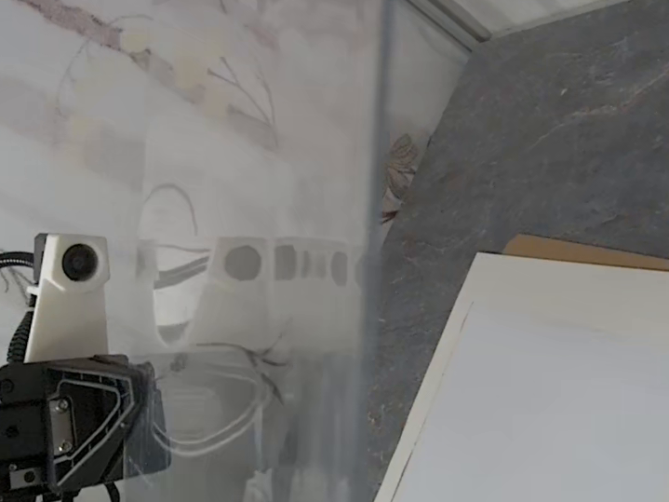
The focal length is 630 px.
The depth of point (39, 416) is 35 centimetres.
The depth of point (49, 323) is 36 centimetres.
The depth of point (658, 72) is 57 centimetres.
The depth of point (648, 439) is 43 centimetres.
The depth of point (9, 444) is 34 centimetres.
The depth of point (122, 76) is 76 centimetres.
